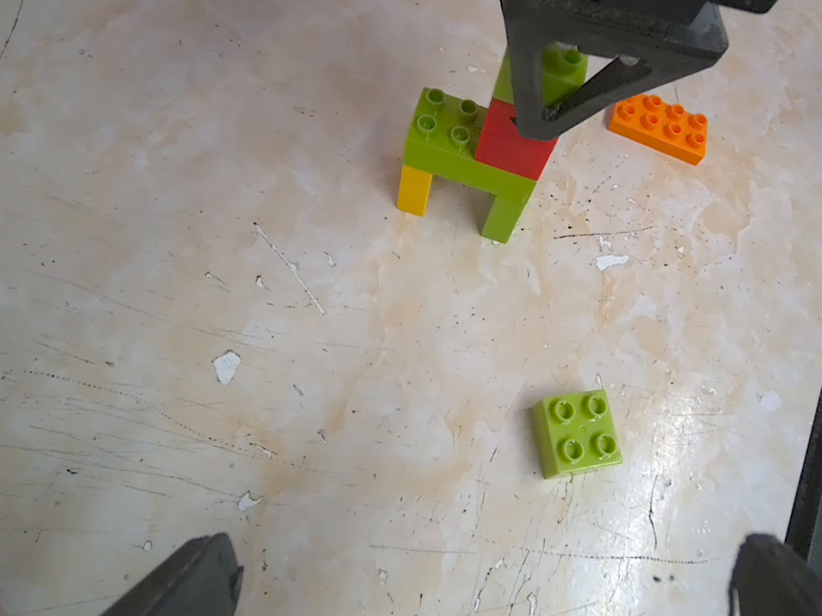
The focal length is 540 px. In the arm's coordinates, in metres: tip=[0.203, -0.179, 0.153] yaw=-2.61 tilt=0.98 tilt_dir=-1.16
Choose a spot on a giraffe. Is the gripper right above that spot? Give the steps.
Giraffe: pixel (448, 161)
Spot straight below the gripper: (412, 573)
Gap right in the picture: about 0.004 m
Gap up in the picture: about 0.157 m
Picture right, in the arm's axes = (cos(yaw), sin(yaw)) = (cos(-2.61), sin(-2.61)) = (-0.862, -0.507)
Picture up, in the arm's axes = (-sin(yaw), cos(yaw)) = (0.507, -0.862)
Move = gap right * picture right + gap up * picture up = 0.004 * (-0.862, -0.507) + 0.157 * (0.507, -0.862) = (0.076, -0.137) m
Goal = tip + move = (0.203, -0.179) + (0.076, -0.137) = (0.279, -0.316) m
Length of the move = sqrt(0.076^2 + (-0.137)^2) = 0.157 m
Lined up (within 0.02 m)? 0.157 >= 0.02, so no
